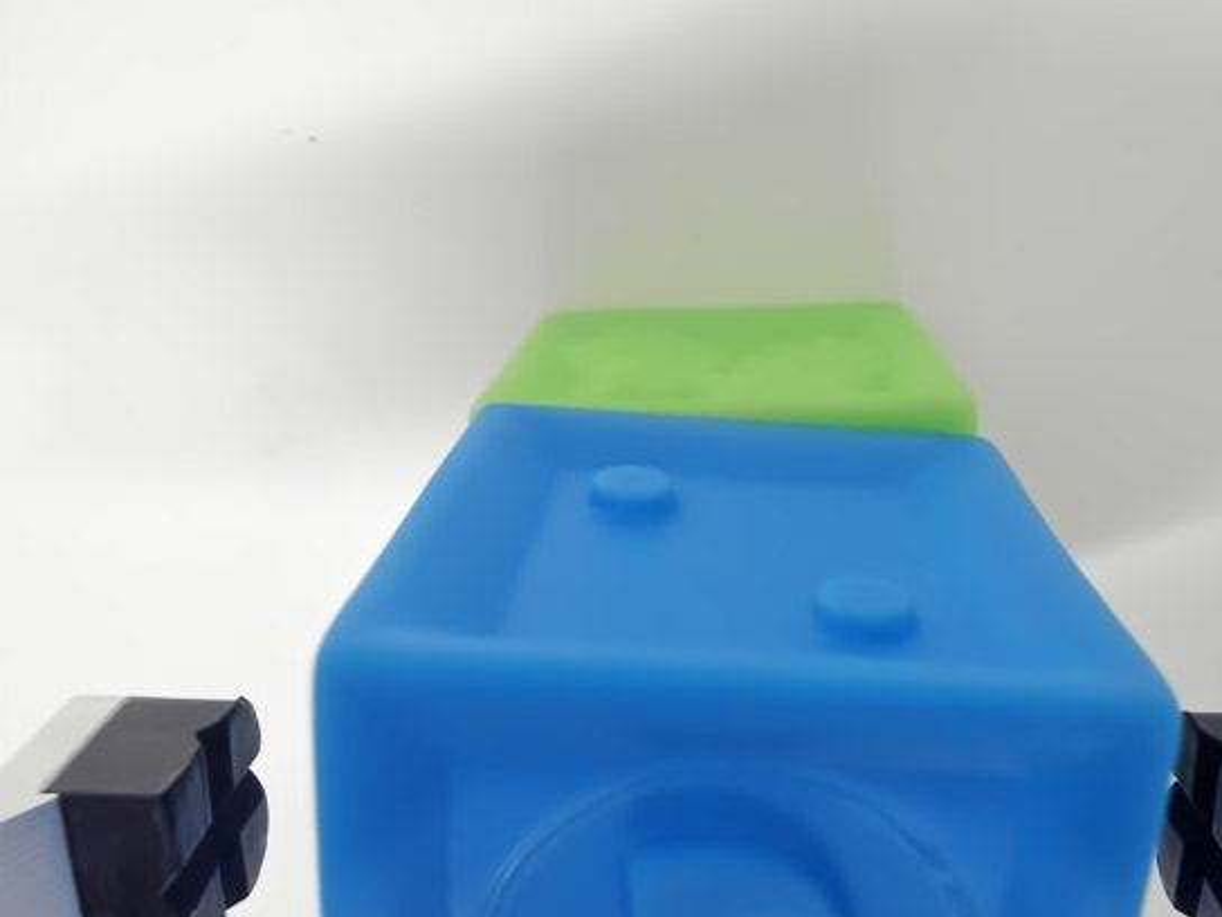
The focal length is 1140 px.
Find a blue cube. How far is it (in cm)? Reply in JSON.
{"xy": [690, 695], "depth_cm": 7.3}
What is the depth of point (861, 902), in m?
0.077
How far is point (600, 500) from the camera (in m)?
0.096
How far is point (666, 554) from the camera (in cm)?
9.0
